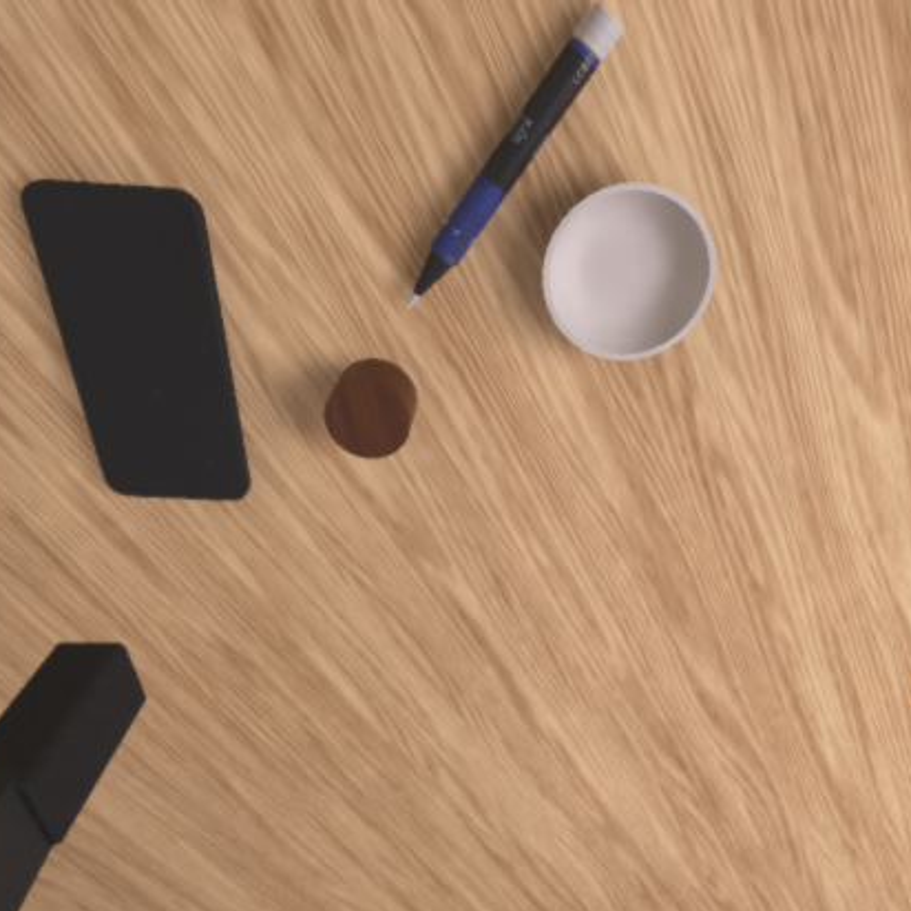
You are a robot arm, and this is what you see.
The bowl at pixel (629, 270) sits 29.0 centimetres from the gripper's fingertips.
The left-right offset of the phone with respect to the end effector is 18.8 centimetres to the left.
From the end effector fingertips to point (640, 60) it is 29.9 centimetres.
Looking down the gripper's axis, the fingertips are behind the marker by 27.4 centimetres.
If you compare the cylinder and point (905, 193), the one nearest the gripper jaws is the cylinder.
